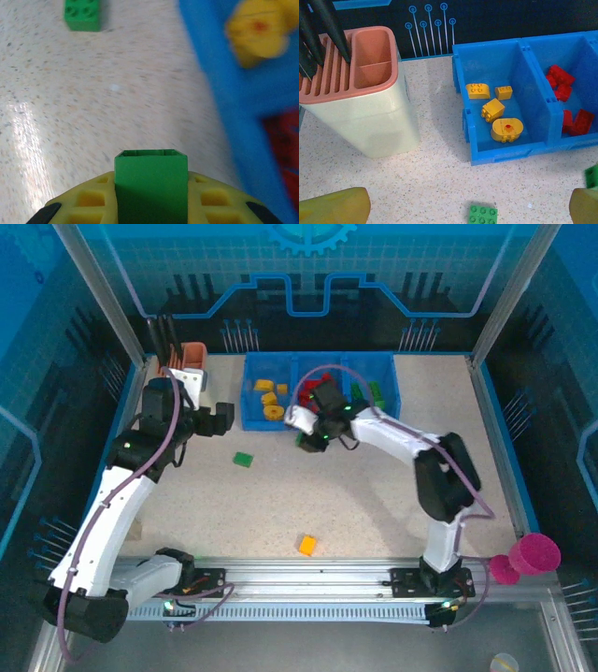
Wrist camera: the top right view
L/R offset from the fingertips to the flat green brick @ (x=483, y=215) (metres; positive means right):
0.025
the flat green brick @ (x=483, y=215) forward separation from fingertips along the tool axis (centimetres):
17.0
